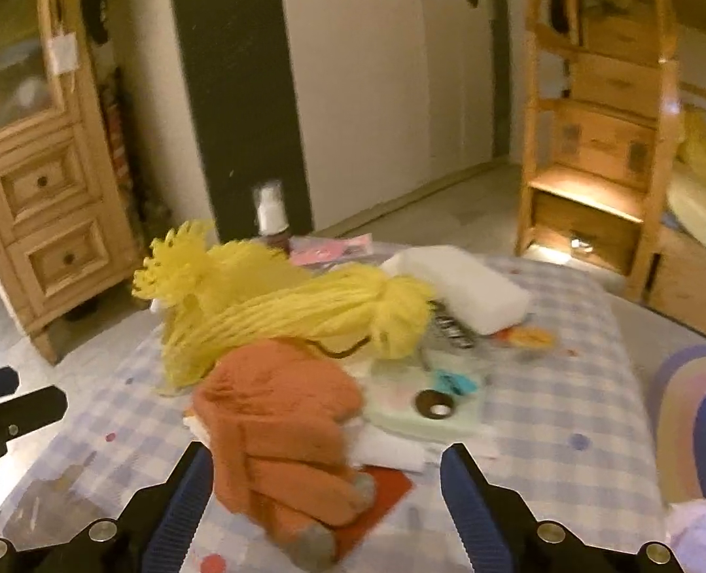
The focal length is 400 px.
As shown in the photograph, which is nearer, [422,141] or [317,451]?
[317,451]

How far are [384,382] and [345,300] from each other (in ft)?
0.22

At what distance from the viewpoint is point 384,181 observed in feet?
5.57

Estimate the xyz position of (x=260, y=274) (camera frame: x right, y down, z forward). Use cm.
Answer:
(-6.7, -1.0, 29.0)

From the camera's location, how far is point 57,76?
776 millimetres

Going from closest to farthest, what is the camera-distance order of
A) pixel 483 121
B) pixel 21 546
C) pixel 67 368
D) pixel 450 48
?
pixel 21 546
pixel 67 368
pixel 450 48
pixel 483 121

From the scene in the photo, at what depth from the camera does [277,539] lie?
18.0 cm

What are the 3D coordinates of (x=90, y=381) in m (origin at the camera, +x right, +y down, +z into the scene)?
(-0.746, 0.247, 0.950)

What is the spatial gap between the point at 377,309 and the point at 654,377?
0.98m

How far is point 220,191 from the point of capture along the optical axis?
3.764 ft

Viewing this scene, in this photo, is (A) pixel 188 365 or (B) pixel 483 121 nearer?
(A) pixel 188 365

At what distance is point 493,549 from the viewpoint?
0.07m

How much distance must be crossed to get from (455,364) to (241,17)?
1.17 m

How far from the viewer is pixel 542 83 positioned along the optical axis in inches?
86.93

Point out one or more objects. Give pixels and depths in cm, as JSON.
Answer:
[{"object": "orange plush toy", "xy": [281, 435], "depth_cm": 19.3}, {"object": "white pack", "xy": [458, 291], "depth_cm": 32.1}, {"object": "red scrap", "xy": [379, 507], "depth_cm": 20.1}]

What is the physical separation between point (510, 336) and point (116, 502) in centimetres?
32.2

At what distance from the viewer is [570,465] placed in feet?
0.70

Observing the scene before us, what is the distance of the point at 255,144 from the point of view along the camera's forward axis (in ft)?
3.86
